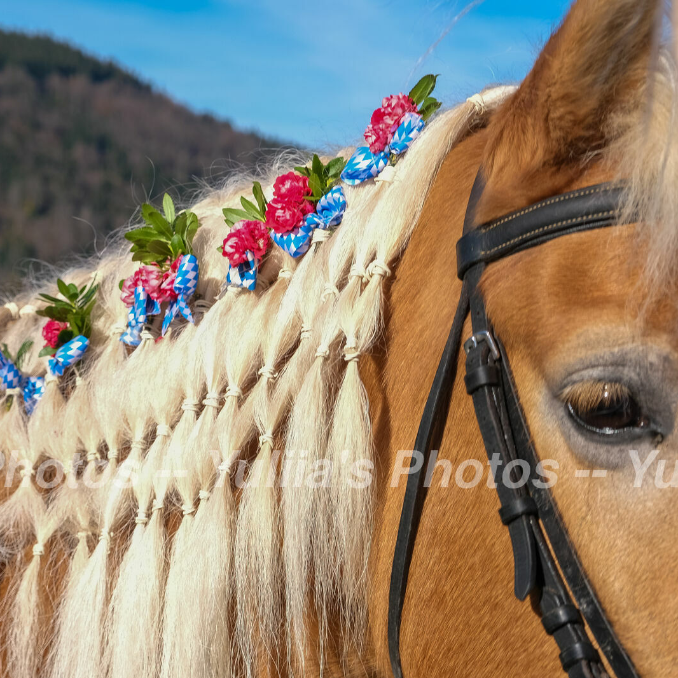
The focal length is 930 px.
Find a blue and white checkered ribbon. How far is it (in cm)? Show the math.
Pixel: (182, 291)
Opposite edges: (163, 335), (193, 254)
Size in the image = sqrt((193 - 163)^2 + (335 - 254)^2) = 86 px
Actual size ≈ 6.9 cm
Depth = focal length * actual size / size in the image = 930 * 6.9 / 86 = 74.6 cm
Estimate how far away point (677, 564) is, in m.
0.533
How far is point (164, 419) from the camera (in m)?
0.708
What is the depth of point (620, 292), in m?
0.544
